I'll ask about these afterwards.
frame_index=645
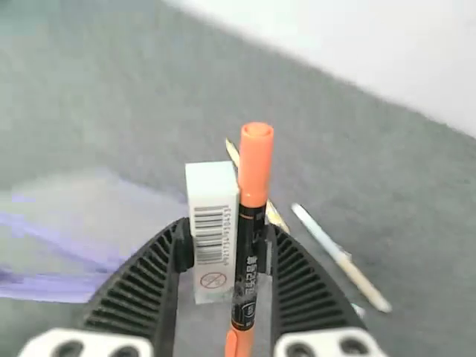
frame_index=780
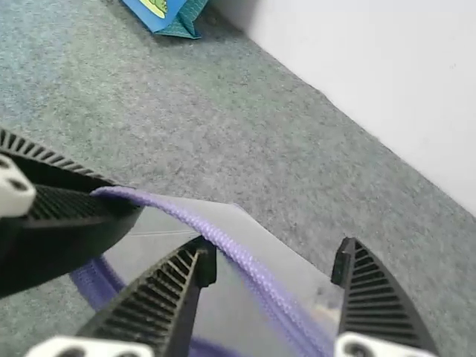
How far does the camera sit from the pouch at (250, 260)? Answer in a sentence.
The pouch at (250, 260) lies at roughly 11.3 centimeters from the camera.

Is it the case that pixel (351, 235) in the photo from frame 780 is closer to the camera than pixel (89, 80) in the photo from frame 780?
yes

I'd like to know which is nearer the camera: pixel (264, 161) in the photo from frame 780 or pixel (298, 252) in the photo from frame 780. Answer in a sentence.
Of pixel (264, 161) in the photo from frame 780 and pixel (298, 252) in the photo from frame 780, the shallower in depth is pixel (298, 252) in the photo from frame 780.

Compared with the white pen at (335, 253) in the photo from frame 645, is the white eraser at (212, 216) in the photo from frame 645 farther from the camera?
no

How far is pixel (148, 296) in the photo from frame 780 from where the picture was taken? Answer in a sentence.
Along the camera's viewing axis, pixel (148, 296) in the photo from frame 780 is 9.0 centimeters out.

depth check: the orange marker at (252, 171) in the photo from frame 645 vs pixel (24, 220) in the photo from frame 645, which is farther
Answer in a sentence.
Given the orange marker at (252, 171) in the photo from frame 645 and pixel (24, 220) in the photo from frame 645, the farther one from the lens is pixel (24, 220) in the photo from frame 645.

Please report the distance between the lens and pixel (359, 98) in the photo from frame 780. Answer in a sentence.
The camera sees pixel (359, 98) in the photo from frame 780 at a depth of 48.0 centimeters.

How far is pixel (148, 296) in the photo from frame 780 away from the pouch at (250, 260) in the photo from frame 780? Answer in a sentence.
The straight-line distance between pixel (148, 296) in the photo from frame 780 and the pouch at (250, 260) in the photo from frame 780 is 3.6 centimeters.

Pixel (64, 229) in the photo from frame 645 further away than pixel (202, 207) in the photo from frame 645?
yes

